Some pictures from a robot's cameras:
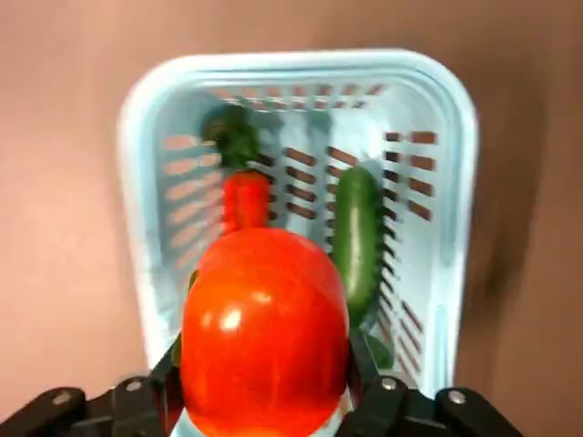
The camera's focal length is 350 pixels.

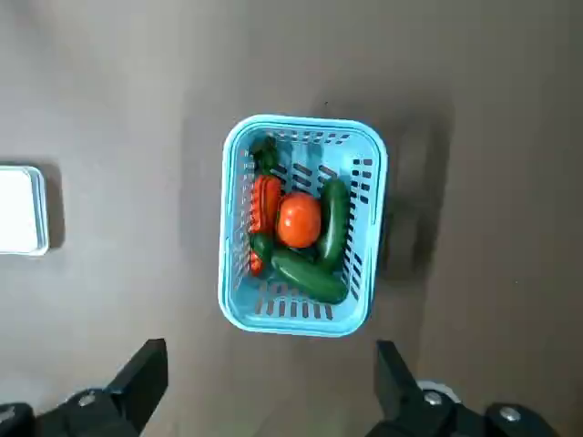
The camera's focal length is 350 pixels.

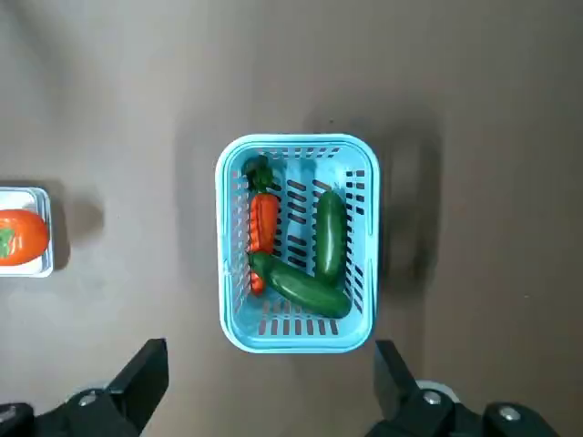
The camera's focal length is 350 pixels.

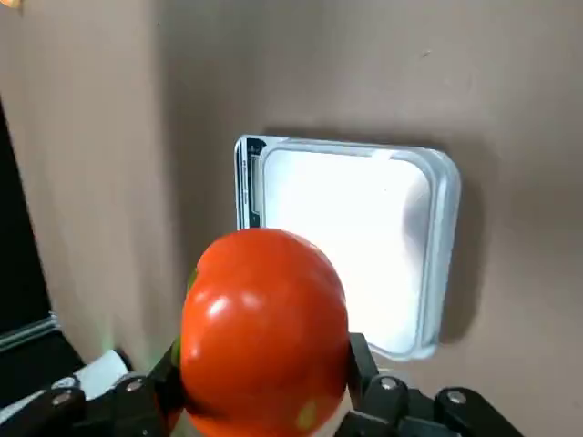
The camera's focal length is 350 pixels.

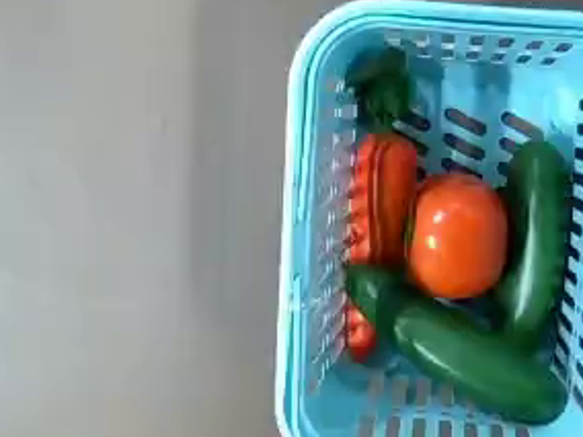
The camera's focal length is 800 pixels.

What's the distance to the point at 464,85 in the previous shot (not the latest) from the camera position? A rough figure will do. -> approx. 21 cm
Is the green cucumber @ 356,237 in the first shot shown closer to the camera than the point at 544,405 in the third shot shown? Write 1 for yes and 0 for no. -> 1
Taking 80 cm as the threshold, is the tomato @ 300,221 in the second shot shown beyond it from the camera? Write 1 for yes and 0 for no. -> 0
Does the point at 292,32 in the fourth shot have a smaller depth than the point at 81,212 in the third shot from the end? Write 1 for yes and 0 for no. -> 1
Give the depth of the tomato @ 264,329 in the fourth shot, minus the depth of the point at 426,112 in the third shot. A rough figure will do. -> -45 cm
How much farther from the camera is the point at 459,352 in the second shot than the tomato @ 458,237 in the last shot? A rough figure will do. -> 12 cm
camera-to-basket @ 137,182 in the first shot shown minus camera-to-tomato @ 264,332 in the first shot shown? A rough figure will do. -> approx. 9 cm
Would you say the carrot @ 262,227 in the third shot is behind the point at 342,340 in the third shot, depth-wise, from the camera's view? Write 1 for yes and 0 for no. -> 1
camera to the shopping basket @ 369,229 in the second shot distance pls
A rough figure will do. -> approx. 44 cm
